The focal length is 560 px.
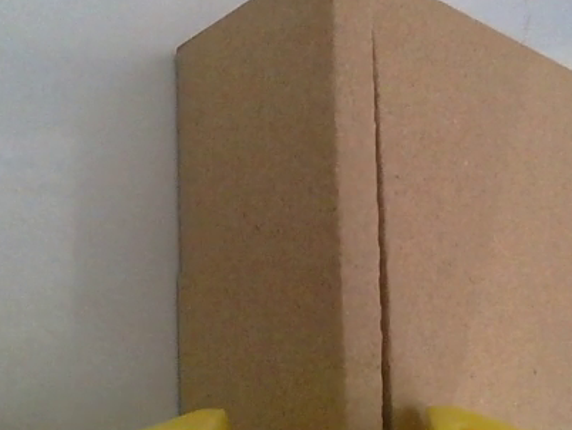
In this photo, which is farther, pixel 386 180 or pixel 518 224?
pixel 518 224

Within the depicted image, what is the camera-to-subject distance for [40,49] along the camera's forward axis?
10.5 cm

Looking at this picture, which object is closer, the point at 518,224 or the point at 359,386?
the point at 359,386

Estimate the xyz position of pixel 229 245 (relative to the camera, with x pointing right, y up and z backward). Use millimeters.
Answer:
(-10, -6, -103)

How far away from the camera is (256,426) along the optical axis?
9.6 cm

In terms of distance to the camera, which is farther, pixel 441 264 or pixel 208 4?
pixel 208 4

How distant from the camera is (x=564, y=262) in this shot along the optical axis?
0.431 ft

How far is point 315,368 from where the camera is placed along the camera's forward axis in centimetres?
8.6

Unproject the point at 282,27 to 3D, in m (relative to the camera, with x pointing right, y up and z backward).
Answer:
(-0.001, 0.032, -0.095)

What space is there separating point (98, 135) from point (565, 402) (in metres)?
0.120

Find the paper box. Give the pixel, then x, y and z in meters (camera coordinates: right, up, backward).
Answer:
(539, 286), at (0.057, -0.016, -0.122)

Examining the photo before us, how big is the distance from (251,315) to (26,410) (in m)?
0.042

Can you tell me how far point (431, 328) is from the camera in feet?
0.311

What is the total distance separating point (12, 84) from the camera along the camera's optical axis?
10.1cm

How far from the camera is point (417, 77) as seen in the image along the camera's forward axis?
0.098 meters

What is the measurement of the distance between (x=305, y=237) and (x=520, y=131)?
62mm

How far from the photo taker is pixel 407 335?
0.296 ft
